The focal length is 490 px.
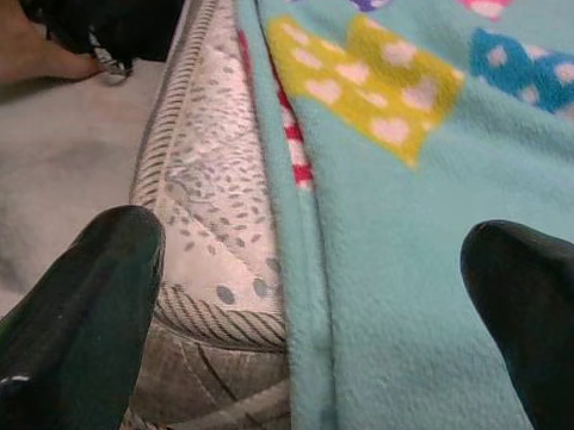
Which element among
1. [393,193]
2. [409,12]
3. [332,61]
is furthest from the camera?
[409,12]

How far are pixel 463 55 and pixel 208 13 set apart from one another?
0.17 meters

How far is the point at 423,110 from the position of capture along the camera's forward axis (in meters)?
0.27

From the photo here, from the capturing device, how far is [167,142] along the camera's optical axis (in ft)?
0.79

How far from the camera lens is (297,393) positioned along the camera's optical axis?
0.17m

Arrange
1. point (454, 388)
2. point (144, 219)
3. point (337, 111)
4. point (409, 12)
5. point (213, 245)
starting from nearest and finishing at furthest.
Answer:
point (144, 219), point (454, 388), point (213, 245), point (337, 111), point (409, 12)

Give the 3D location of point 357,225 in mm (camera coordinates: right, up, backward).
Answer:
(29, -4, -201)

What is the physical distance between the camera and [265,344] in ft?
0.57

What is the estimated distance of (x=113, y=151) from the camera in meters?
0.83

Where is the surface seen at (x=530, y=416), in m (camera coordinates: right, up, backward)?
(0.041, -0.034, -0.082)

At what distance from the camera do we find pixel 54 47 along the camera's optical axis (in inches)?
34.36

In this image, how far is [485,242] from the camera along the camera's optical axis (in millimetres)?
96

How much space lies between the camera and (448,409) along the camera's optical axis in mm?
175

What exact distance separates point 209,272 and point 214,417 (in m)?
0.06

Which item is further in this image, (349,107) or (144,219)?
(349,107)

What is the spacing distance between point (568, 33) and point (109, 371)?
0.40 meters

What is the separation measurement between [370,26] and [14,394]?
0.29 m

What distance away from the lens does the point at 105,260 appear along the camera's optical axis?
0.08 meters

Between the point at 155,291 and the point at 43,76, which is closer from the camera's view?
the point at 155,291

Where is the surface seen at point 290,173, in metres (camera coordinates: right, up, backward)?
(0.002, 0.019, -0.220)

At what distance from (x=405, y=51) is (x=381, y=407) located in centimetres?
20.3

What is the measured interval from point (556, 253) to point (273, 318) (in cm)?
11.4

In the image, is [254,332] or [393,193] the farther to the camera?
[393,193]
